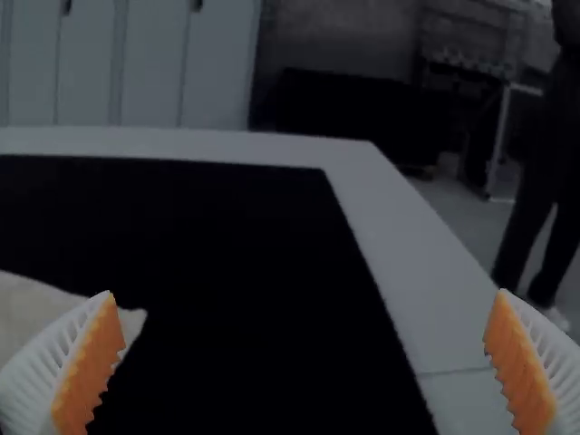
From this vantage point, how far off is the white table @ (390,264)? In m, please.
0.651
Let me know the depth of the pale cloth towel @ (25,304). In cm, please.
42.3
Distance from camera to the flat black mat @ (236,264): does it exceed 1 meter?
No.
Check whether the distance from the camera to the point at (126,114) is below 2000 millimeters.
No.
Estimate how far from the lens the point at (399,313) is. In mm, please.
550
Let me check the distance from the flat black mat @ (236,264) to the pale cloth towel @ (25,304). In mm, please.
252
